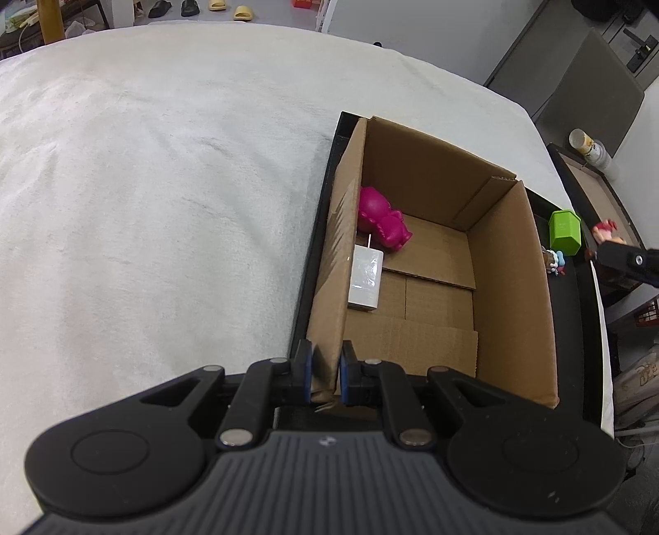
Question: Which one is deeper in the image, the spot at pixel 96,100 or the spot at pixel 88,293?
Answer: spot at pixel 96,100

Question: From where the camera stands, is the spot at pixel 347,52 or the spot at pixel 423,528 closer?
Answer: spot at pixel 423,528

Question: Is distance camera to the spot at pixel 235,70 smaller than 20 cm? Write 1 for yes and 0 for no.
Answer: 0

